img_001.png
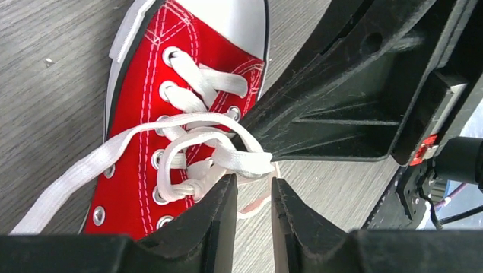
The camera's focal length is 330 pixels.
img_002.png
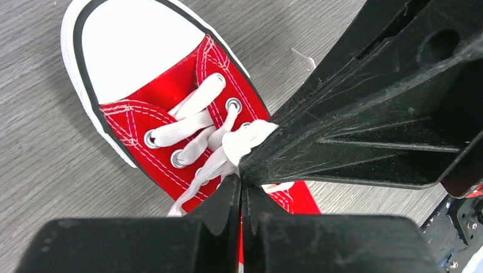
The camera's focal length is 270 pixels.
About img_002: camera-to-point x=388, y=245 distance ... 31mm
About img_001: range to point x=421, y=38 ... 121mm
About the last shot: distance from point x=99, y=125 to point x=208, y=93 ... 55mm
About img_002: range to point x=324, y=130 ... 90mm
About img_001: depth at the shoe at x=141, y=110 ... 147mm
